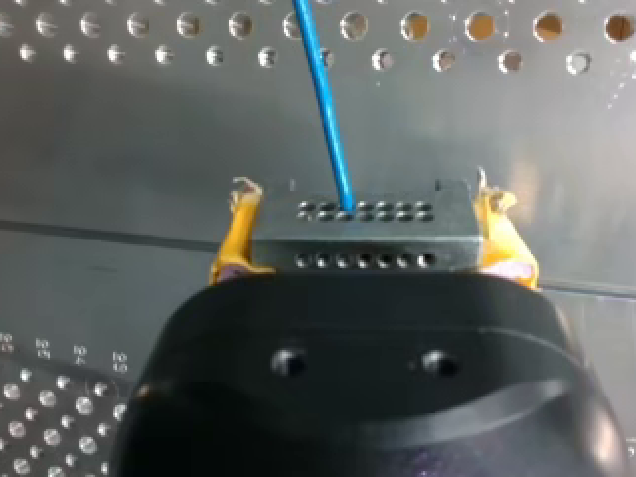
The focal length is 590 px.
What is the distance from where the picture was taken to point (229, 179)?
0.222m

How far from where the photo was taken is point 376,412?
65 millimetres

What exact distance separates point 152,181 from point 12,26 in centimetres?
8.0

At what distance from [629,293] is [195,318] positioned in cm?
15.6

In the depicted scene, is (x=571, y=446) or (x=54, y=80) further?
(x=54, y=80)

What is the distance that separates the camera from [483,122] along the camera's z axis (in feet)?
0.616

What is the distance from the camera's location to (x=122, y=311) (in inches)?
9.92

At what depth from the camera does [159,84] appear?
22.2 centimetres

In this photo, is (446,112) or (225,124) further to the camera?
(225,124)

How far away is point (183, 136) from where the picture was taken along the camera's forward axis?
224 mm

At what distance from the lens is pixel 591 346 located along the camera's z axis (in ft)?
0.635

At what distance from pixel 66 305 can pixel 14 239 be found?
0.116 ft

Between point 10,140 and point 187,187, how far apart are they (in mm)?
81

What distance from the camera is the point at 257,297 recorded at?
8.4 centimetres

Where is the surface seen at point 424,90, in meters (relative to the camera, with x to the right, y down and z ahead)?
(0.034, -0.048, 0.192)

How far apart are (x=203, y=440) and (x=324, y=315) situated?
0.022 m

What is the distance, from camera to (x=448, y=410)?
2.54 inches

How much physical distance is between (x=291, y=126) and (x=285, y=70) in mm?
19

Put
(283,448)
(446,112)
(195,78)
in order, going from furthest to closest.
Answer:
1. (195,78)
2. (446,112)
3. (283,448)

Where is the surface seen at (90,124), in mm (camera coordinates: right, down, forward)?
(-87, -44, 235)

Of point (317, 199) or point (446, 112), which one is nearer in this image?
point (317, 199)

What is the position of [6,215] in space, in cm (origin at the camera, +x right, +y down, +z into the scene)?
(-13.1, -1.0, 25.9)

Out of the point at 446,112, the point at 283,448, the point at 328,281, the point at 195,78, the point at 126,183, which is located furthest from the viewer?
the point at 126,183
